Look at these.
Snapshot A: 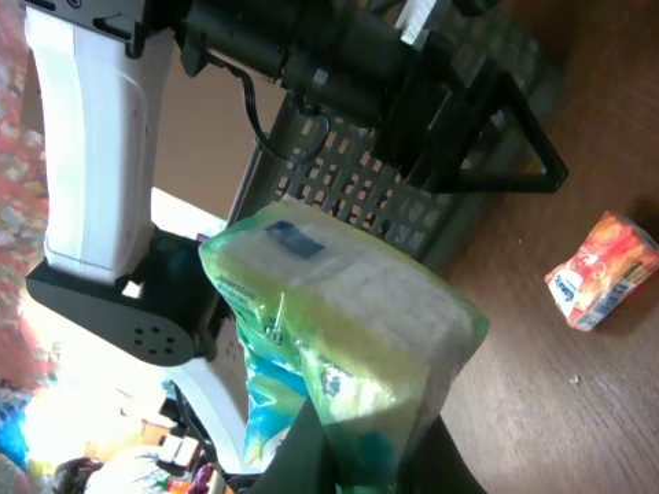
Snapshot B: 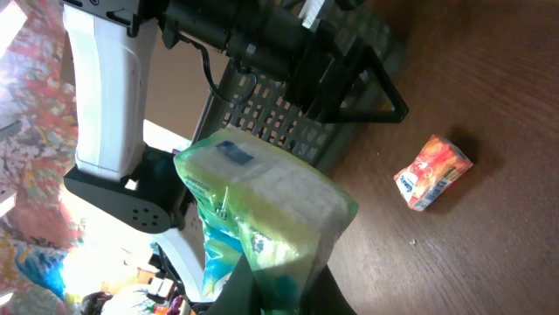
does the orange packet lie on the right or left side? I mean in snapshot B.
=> Right.
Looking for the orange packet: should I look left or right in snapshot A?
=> Right.
